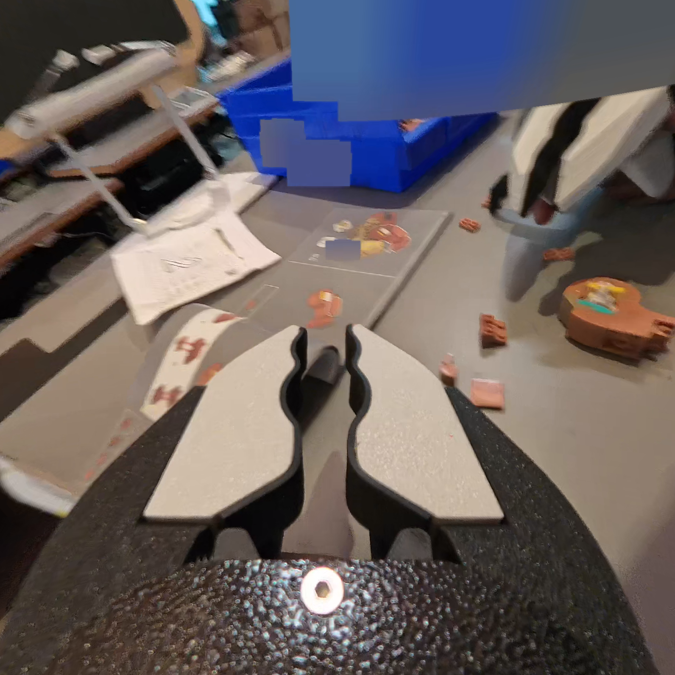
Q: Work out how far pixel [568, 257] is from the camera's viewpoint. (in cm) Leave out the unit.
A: 23.3
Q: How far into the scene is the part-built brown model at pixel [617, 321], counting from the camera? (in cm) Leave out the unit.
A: 17.3
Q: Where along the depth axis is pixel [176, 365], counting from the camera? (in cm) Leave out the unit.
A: 22.5
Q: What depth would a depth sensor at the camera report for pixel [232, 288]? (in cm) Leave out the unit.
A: 33.0
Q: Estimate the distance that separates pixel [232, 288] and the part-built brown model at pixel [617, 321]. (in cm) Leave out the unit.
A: 28.9
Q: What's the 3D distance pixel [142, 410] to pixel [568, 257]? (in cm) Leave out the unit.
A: 30.3
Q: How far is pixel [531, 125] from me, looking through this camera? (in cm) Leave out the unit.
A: 20.8
